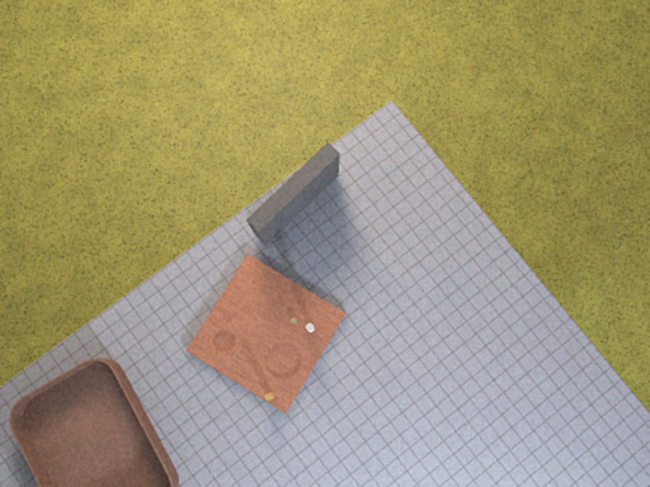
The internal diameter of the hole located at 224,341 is 31 mm.
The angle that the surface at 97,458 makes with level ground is 0 deg.
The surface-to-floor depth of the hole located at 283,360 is 4 mm.
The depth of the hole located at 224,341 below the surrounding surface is 6 mm.
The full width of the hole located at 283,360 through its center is 50 mm.
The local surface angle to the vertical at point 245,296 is 90 deg.
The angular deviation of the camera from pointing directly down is 10 deg.
